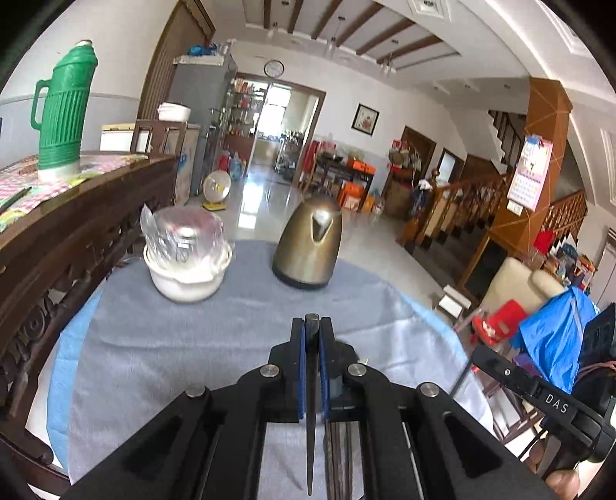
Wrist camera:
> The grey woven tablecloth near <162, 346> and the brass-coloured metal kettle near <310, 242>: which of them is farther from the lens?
The brass-coloured metal kettle.
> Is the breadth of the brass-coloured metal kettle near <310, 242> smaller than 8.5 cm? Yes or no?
no
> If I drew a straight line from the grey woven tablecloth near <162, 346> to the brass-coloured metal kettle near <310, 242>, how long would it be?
My estimate is 36.2 cm.
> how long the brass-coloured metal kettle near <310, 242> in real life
I make the brass-coloured metal kettle near <310, 242> about 22.9 cm.
